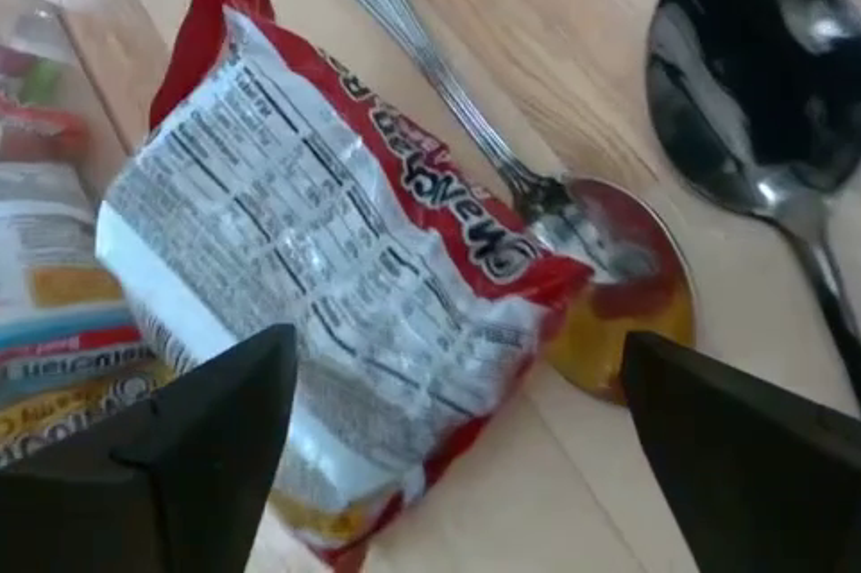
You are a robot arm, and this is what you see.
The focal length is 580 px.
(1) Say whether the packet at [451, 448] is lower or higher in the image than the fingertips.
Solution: lower
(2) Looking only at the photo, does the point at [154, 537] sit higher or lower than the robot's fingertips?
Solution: lower
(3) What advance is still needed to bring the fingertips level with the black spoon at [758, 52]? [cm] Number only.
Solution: 2
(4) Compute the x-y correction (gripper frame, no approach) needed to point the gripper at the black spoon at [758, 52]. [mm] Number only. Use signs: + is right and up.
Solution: (+56, +53)
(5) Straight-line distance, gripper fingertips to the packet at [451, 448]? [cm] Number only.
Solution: 4
